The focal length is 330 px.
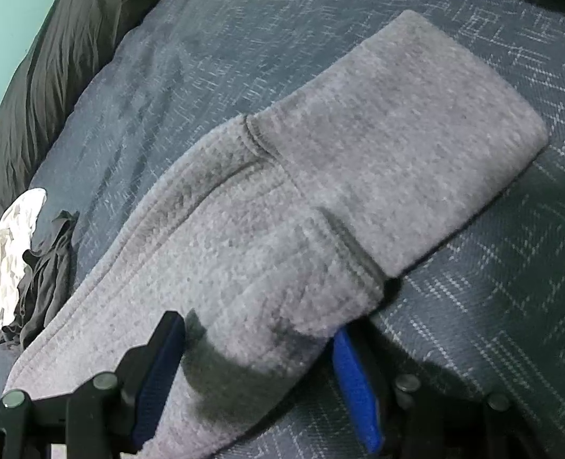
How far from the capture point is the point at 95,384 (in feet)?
0.22

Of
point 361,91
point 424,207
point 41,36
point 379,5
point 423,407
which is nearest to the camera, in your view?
point 423,407

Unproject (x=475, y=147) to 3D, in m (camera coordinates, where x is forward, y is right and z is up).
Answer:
(0.093, 0.065, 0.027)

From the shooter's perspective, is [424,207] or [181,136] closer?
[424,207]

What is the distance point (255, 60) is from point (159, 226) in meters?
0.15

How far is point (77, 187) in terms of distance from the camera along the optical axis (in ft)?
1.23

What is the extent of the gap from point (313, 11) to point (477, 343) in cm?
23.0

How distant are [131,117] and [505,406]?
1.335 feet

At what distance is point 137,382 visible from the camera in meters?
0.07

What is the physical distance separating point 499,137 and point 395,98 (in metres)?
0.04

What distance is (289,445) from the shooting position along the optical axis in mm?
102

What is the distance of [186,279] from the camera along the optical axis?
0.437ft

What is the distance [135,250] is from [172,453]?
100 millimetres

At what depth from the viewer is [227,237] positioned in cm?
13.0

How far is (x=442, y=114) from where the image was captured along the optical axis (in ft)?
0.34

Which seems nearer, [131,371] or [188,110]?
[131,371]

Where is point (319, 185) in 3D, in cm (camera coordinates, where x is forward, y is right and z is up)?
(12.2, 1.4, 1.6)

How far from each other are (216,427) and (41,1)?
1.14 metres

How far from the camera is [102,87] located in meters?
0.53

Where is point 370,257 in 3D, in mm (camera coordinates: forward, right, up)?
(106, 29, -9)

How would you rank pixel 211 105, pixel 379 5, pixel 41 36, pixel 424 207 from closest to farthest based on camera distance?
pixel 424 207 < pixel 379 5 < pixel 211 105 < pixel 41 36

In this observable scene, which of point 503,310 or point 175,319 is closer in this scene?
point 503,310

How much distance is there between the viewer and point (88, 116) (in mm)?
501
